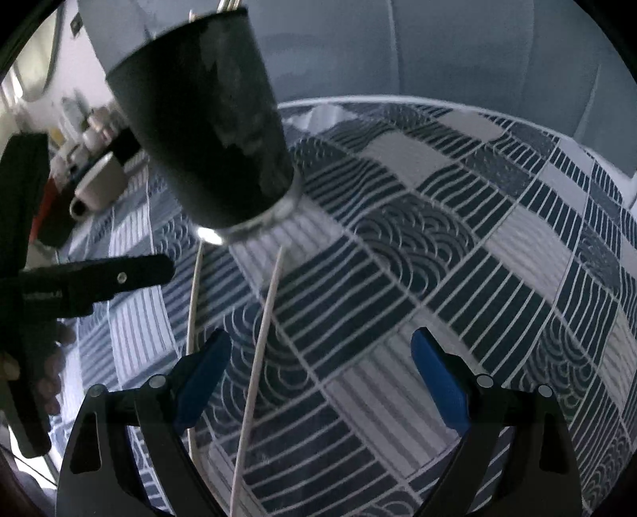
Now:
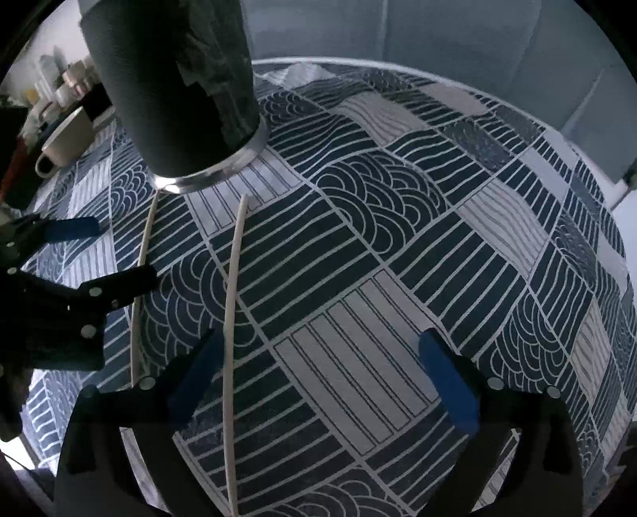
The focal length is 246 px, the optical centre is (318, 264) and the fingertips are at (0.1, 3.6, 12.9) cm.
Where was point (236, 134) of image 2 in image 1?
[274, 187]
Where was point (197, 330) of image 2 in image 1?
[250, 373]
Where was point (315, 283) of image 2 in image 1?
[359, 327]
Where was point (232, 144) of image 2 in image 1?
[270, 197]
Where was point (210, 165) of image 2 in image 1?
[250, 217]
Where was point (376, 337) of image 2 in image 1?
[415, 373]
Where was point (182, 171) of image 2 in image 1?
[224, 223]
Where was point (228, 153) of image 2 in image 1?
[268, 205]
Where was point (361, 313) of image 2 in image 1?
[401, 353]
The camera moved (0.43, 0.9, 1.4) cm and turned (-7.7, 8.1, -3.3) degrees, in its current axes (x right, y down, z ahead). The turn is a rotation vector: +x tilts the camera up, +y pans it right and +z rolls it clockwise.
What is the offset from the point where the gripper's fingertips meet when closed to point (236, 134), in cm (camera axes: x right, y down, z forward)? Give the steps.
In image 1: (274, 187)
Lens distortion: too large to triangulate
Depth ~ 14.9 cm
Right of the camera ~ -5.8 cm
Down from the camera ~ -9.2 cm
From the fingertips = (right, down, depth) - fingertips = (-5.8, -9.2, 14.9) - (0.1, 3.6, 12.9) = (-5.9, -12.8, 2.0) cm
Is that point where the fingertips would close? no
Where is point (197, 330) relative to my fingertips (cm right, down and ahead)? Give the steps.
In image 1: (250, 373)
Lens distortion: too large to triangulate
Depth ~ 11.8 cm
Right of the camera ~ -6.6 cm
Down from the camera ~ 3.6 cm
From the fingertips = (right, down, depth) - fingertips = (-6.6, 3.6, 11.8) - (0.1, 3.6, 12.9) = (-6.7, 0.0, -1.1) cm
Is that point where the fingertips would close? no
